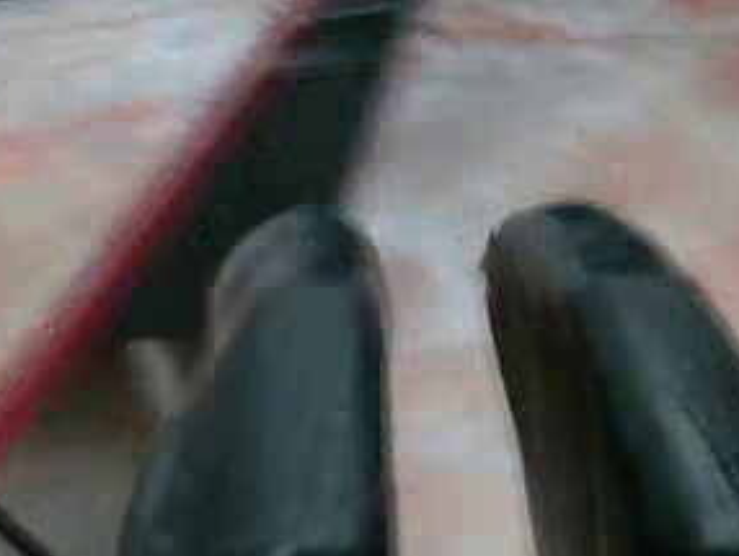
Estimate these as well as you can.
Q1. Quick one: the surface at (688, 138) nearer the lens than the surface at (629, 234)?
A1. no

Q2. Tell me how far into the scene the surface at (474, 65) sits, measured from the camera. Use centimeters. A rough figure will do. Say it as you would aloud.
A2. fifty-seven centimetres

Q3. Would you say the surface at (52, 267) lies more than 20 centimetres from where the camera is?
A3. yes

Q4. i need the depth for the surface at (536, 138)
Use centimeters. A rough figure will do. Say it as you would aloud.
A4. forty-six centimetres

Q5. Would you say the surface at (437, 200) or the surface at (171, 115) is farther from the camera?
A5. the surface at (171, 115)

